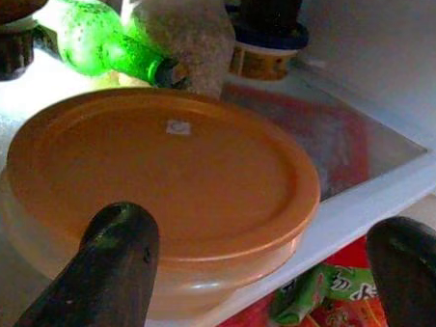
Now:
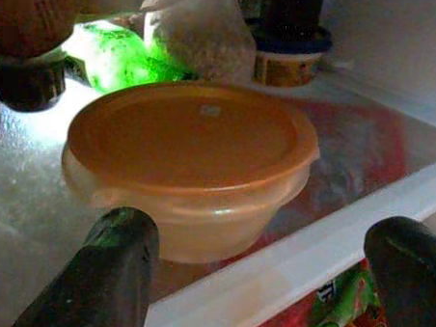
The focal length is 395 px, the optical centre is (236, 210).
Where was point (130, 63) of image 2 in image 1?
[106, 40]
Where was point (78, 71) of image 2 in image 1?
[49, 42]
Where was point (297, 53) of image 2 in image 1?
[274, 48]
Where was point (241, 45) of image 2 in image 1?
[221, 35]
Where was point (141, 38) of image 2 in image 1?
[118, 14]
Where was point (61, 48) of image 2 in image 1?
[32, 17]
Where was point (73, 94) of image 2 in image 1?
[42, 65]
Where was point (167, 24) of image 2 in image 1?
[147, 4]
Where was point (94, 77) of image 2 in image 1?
[65, 51]
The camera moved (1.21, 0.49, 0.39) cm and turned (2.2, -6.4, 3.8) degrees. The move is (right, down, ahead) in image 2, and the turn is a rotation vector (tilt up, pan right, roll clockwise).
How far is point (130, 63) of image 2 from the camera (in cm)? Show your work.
Match in image 1: (106, 40)
Lens distortion: small
Without the rotation = (106, 40) rotated by (-2.2, 6.4, -3.8) degrees = (145, 70)
Disparity in x = 145 - 130 = 15 px
Pixels from centre = 145 - 236 = -91 px
Depth = (focal length * move right - pixels from centre * move ahead) / disparity = (395 * 1.21 - (-91) * 0.39) / 15 = (477.95 - (-35.49)) / 15 = 513.44 / 15 = 34.2 cm
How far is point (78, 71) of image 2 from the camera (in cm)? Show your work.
Match in image 1: (49, 42)
Lens distortion: small
Without the rotation = (49, 42) rotated by (-2.2, 6.4, -3.8) degrees = (93, 77)
Disparity in x = 93 - 78 = 15 px
Pixels from centre = 93 - 236 = -143 px
Depth = (focal length * move right - pixels from centre * move ahead) / disparity = (395 * 1.21 - (-143) * 0.39) / 15 = (477.95 - (-55.77)) / 15 = 533.72 / 15 = 35.6 cm
